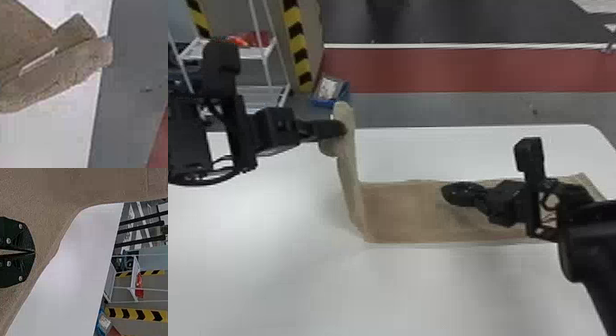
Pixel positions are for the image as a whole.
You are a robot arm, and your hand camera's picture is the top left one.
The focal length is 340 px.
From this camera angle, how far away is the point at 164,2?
1.90 m

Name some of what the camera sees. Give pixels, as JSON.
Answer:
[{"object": "towel", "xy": [46, 77]}]

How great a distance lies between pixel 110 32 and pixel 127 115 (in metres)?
0.77

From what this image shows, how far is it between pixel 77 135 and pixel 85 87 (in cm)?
11.9

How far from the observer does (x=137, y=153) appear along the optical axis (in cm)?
278.0

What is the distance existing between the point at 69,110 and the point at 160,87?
6.195ft

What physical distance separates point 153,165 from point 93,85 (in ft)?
8.95

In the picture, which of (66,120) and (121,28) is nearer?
(66,120)

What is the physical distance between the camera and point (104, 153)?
2.43 m

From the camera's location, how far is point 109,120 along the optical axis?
87.41 inches

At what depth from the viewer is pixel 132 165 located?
2854 millimetres

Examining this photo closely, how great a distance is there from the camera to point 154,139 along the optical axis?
9.272 ft

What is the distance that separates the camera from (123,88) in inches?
83.54

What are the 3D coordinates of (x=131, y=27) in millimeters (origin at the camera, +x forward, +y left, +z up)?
(1842, -258, 303)

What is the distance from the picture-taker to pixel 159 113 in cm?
262.0

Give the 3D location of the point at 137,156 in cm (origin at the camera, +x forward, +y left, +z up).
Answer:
(280.6, -45.2, -60.8)
